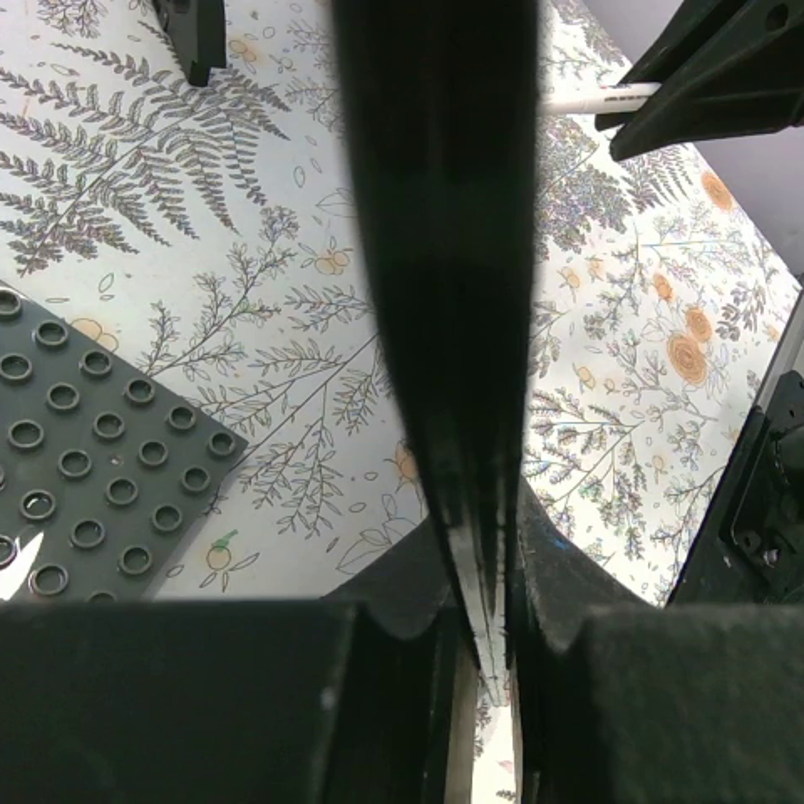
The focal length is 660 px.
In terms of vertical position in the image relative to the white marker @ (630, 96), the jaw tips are further down.
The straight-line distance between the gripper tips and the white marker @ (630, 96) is 0.19 meters.
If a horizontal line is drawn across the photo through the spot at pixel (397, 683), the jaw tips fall above it.
